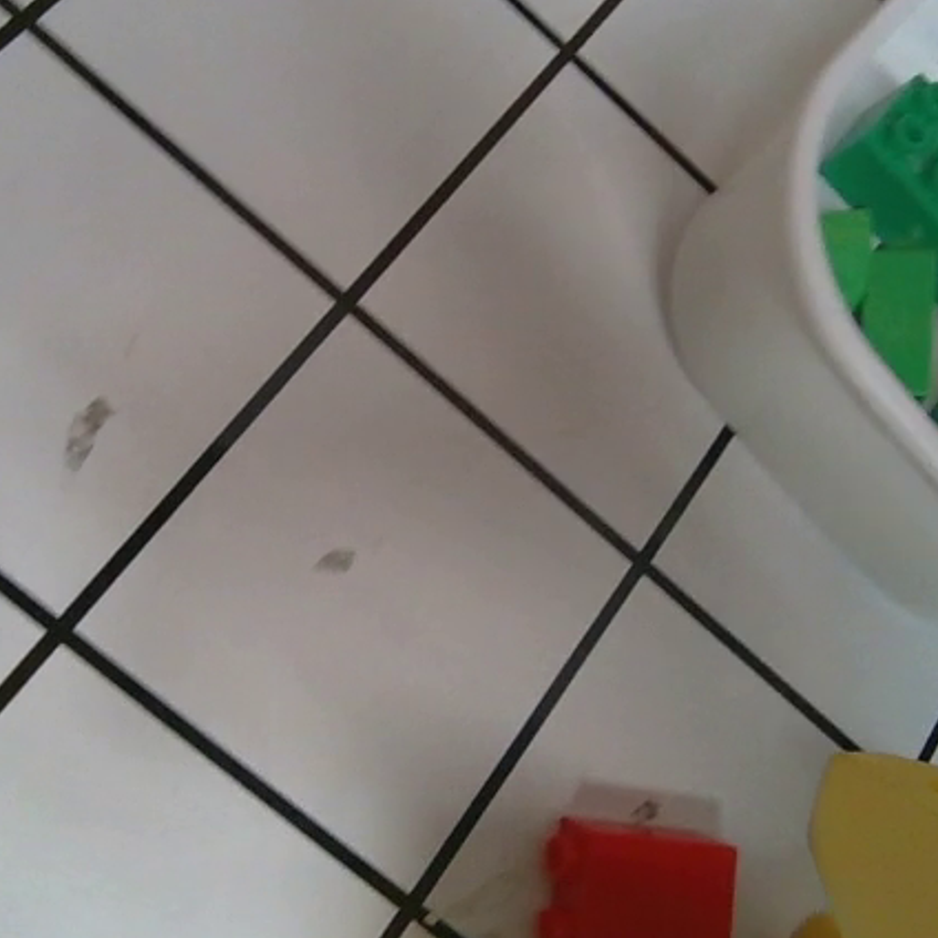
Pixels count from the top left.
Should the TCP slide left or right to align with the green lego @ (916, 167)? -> Right for the green lego @ (916, 167).
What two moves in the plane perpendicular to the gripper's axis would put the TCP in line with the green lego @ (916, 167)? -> It's 5.8in right and 1.7in up.
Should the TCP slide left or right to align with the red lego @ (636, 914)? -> Right for the red lego @ (636, 914).
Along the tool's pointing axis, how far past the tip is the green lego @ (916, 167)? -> 7.2in or so.
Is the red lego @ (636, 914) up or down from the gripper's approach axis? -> Shift down.
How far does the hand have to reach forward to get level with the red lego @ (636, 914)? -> Close to 2.4in.
